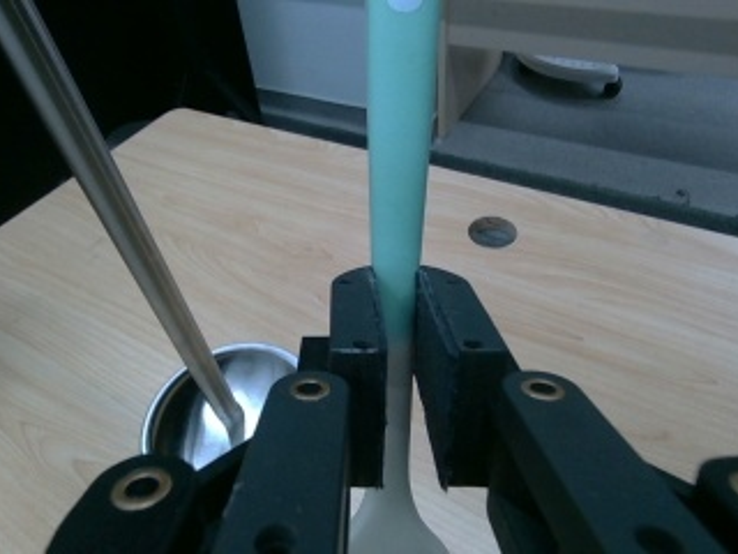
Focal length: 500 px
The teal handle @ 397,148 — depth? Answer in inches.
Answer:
approximately 3.3 in
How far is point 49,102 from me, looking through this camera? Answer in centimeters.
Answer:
approximately 19.5 cm
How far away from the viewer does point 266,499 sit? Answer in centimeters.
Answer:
approximately 5.1 cm
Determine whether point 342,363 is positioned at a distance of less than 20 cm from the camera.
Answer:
yes
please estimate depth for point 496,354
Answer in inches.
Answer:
approximately 3.0 in
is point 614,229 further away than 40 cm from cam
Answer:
yes
